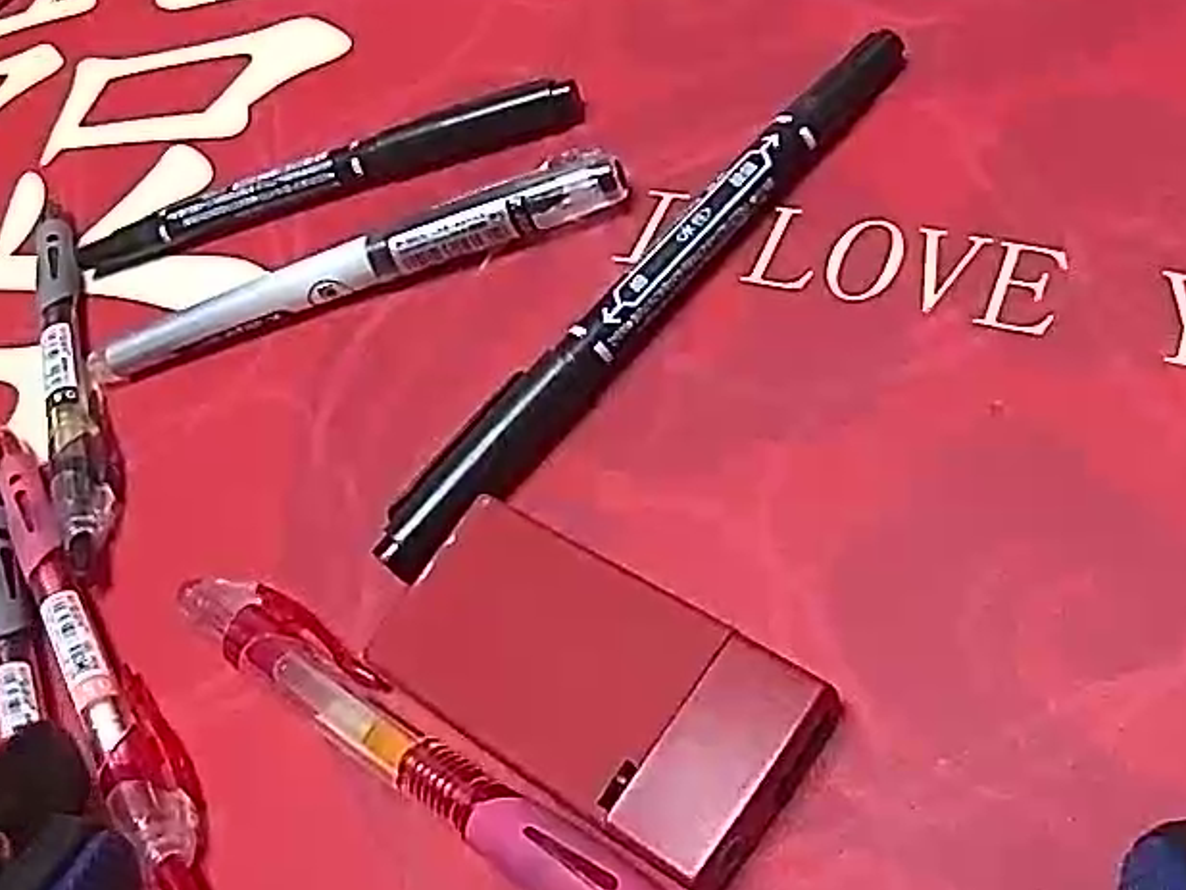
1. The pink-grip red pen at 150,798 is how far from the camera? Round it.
19cm
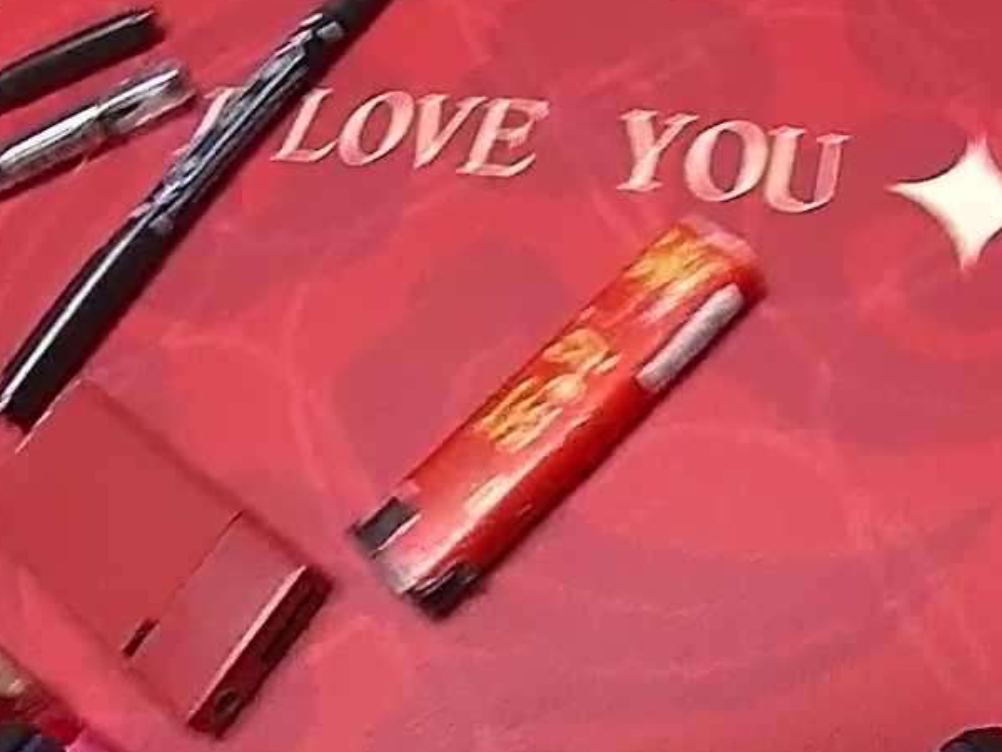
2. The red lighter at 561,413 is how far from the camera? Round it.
16cm
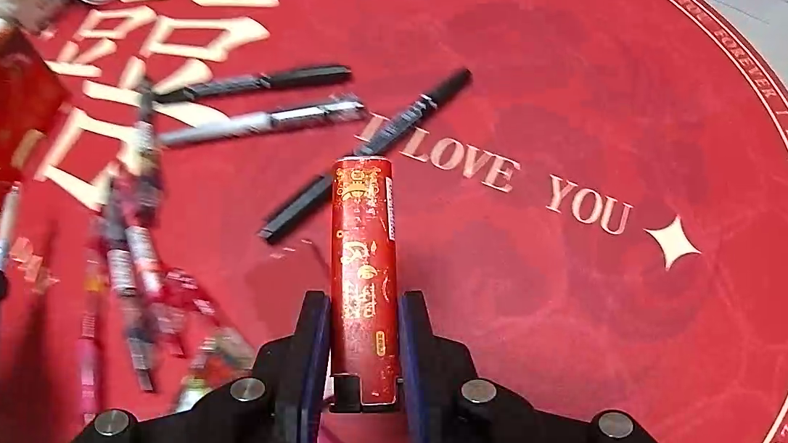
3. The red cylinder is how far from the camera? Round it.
11cm
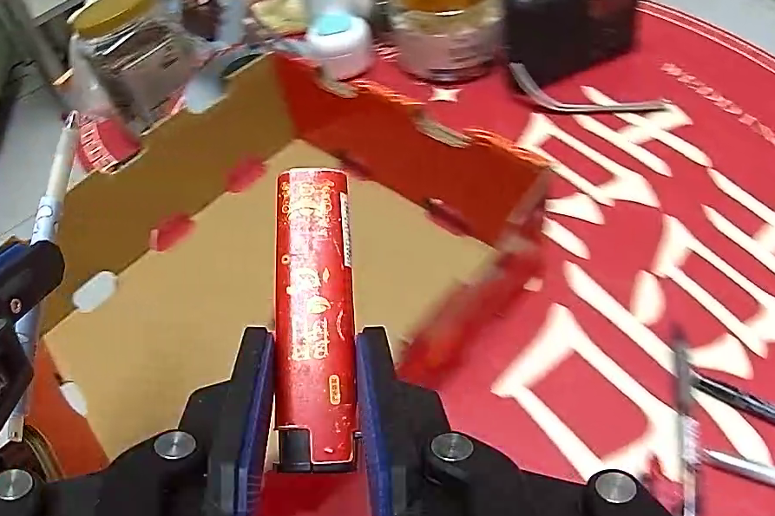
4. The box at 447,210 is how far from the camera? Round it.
36cm
